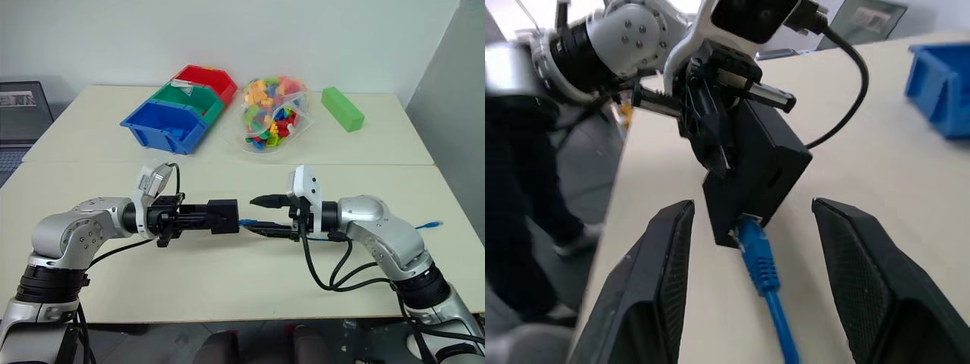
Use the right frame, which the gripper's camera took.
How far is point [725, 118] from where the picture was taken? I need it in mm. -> Close to 142 mm.
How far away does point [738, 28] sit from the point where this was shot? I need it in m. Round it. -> The camera is 0.17 m from point [738, 28].
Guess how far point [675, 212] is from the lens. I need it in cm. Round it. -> Its depth is about 9 cm.
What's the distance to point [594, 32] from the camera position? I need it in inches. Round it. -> It's about 9 in away.
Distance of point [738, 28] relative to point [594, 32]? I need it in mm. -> It's about 124 mm.
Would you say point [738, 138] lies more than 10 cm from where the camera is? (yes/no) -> Yes
